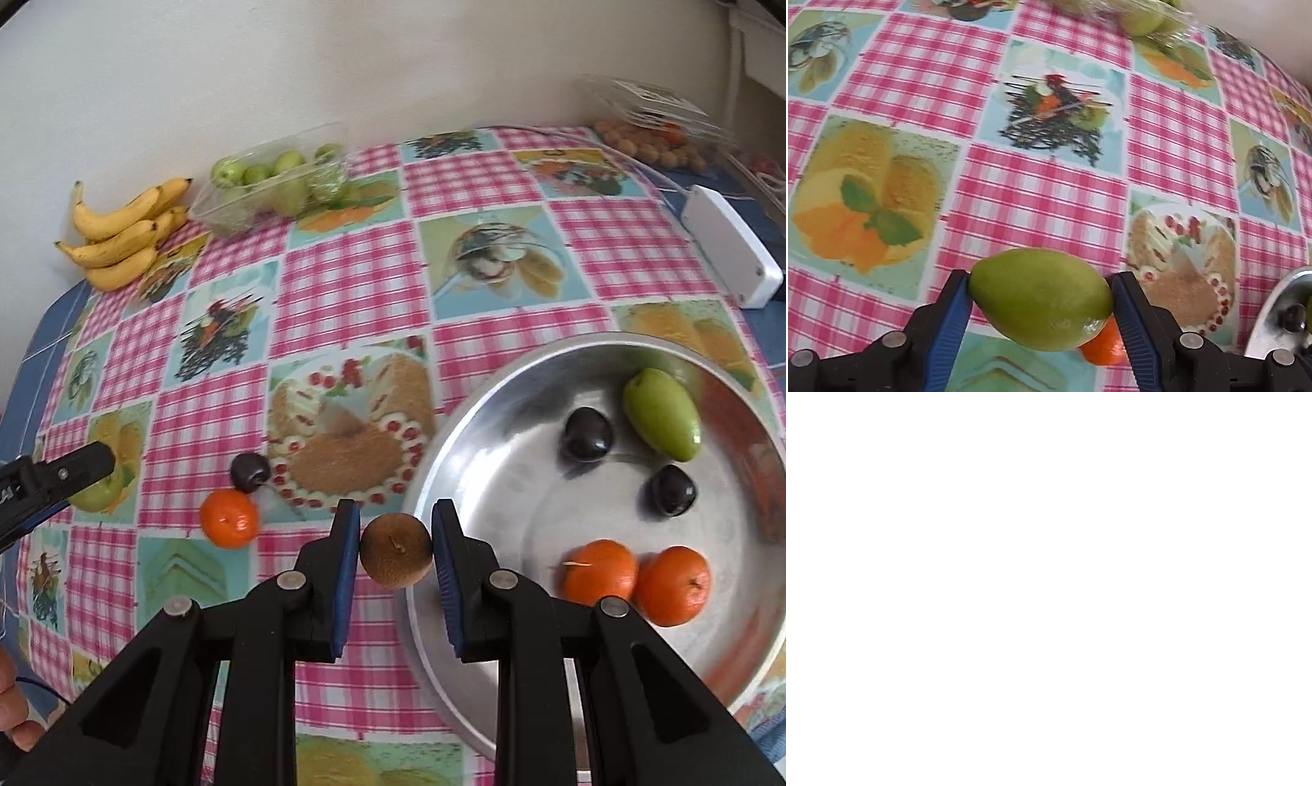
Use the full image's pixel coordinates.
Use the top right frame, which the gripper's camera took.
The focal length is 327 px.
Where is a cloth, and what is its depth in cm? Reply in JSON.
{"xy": [1033, 147], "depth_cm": 24.1}
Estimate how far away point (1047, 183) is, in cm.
23.1
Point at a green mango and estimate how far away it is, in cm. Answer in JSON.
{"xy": [1042, 297], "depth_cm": 9.8}
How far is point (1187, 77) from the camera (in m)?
0.315
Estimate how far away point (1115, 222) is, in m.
0.231
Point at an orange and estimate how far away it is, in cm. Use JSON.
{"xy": [1105, 345], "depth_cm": 16.7}
